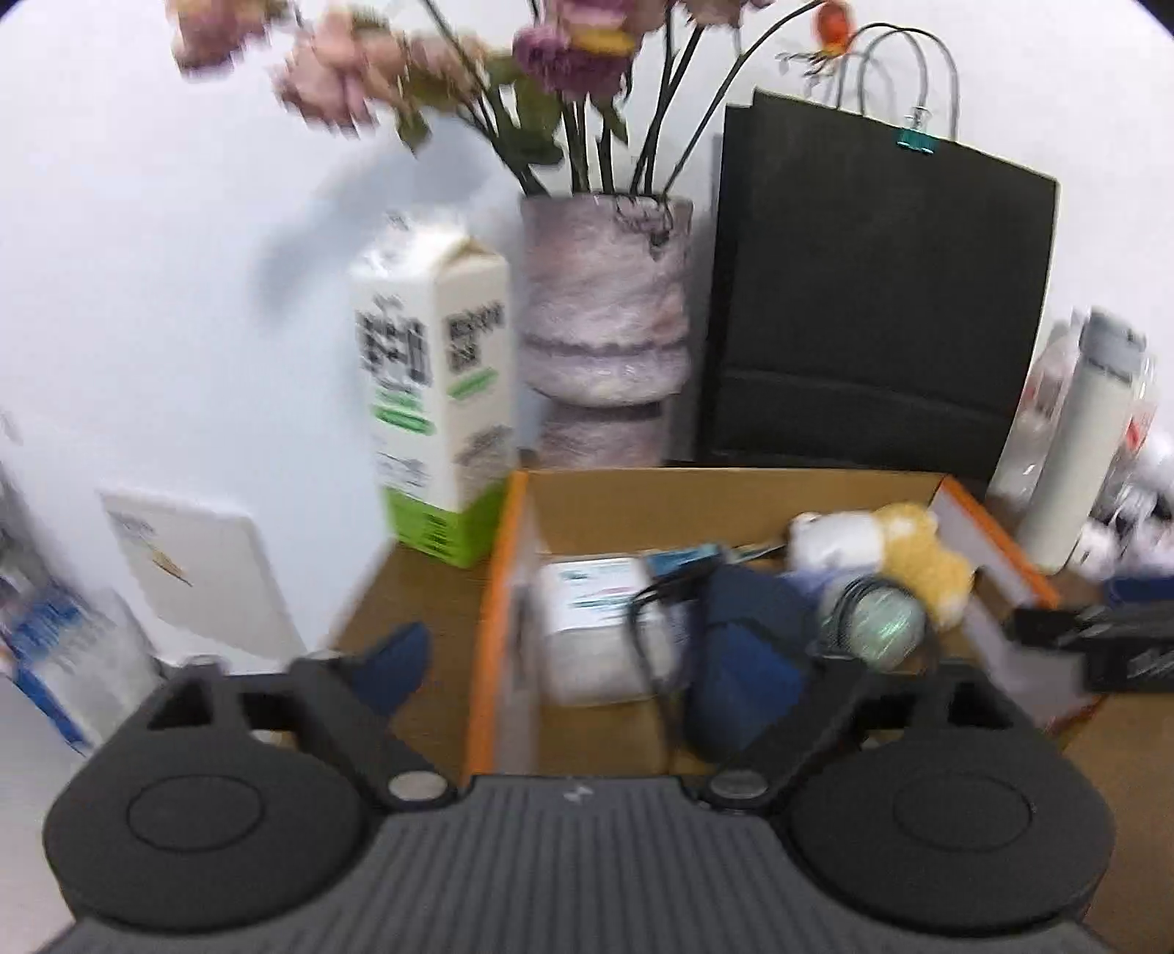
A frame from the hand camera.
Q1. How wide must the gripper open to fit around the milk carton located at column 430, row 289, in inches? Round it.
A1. about 4 in

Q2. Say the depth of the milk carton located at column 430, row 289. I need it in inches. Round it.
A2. about 11 in

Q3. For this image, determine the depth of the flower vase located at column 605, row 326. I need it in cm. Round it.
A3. about 36 cm

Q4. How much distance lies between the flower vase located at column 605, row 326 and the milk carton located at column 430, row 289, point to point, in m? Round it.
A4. about 0.13 m

